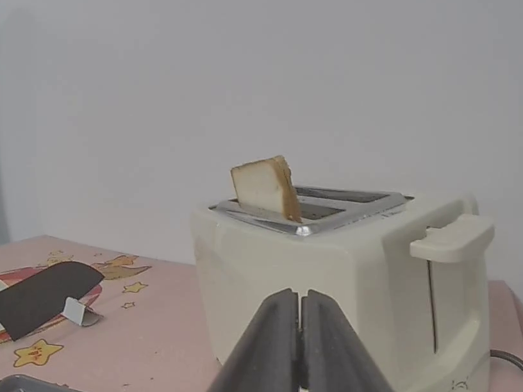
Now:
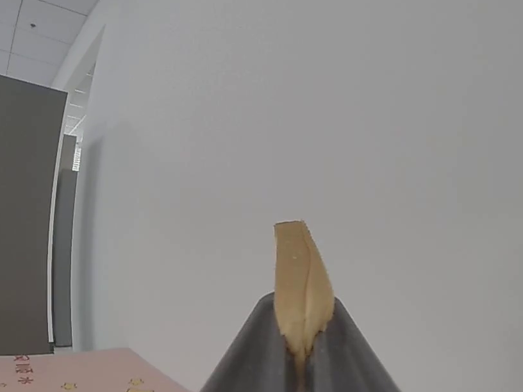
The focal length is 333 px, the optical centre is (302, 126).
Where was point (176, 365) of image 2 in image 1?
[92, 228]
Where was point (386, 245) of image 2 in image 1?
[268, 40]
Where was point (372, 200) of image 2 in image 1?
[255, 5]
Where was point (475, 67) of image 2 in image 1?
out of view
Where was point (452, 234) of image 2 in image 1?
[322, 19]
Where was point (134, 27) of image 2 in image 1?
out of view
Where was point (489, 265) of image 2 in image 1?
[354, 39]
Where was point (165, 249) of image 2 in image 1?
[69, 115]
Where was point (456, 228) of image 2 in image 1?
[325, 13]
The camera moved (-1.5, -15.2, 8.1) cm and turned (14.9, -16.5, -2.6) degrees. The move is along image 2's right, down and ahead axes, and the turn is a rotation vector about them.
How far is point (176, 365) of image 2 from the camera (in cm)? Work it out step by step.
Same point in image 1: (92, 228)
Lens distortion: too large to triangulate
Depth ≈ 66.5 cm
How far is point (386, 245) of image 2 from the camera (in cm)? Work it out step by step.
Same point in image 1: (268, 40)
Lens distortion: too large to triangulate
Depth ≈ 41.0 cm
